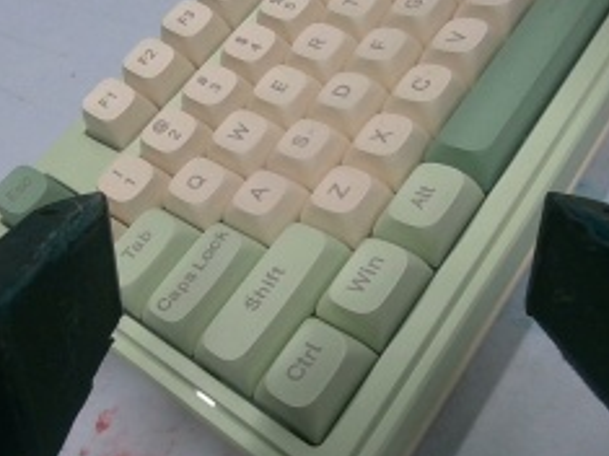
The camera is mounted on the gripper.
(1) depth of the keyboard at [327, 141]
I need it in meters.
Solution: 0.145 m
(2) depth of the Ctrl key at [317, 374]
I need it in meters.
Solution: 0.114 m
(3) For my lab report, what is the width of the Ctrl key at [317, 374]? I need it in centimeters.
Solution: 1.7 cm
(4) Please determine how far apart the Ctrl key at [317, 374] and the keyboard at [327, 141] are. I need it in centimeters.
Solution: 6.2 cm
